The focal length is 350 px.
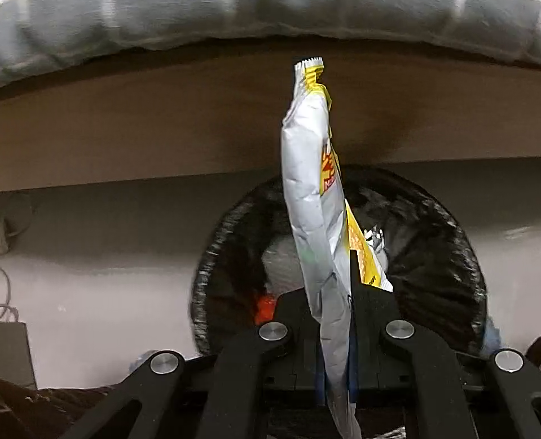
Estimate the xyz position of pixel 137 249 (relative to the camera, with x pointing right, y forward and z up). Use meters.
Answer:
(-0.234, 0.577, -0.056)

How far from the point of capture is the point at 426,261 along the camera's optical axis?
36.4 centimetres

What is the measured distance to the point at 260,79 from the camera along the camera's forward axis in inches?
7.66

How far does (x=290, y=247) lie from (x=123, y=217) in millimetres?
348

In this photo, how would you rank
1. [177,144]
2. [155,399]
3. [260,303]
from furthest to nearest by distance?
[260,303] > [177,144] > [155,399]

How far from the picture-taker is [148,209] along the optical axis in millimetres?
592

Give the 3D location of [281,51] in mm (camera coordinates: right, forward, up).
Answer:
(4, 172, 90)

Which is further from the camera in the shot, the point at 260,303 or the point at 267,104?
the point at 260,303

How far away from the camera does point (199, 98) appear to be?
0.693ft

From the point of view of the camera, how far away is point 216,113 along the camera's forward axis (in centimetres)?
23.1

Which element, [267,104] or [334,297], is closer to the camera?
[334,297]

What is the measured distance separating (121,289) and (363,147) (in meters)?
0.477

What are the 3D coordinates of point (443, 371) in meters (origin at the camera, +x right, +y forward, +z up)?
(0.034, 0.060, -0.032)

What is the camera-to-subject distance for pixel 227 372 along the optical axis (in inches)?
2.66

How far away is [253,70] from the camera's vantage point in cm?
18.6

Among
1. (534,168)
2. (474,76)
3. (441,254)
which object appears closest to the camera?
(474,76)

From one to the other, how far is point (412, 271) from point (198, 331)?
26.1 centimetres

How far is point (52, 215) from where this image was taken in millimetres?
600

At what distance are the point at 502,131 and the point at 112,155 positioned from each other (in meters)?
0.361

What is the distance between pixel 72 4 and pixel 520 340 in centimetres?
76.1

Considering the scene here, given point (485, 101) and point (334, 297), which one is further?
point (485, 101)

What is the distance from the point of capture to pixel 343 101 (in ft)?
0.724

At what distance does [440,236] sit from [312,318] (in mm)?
292
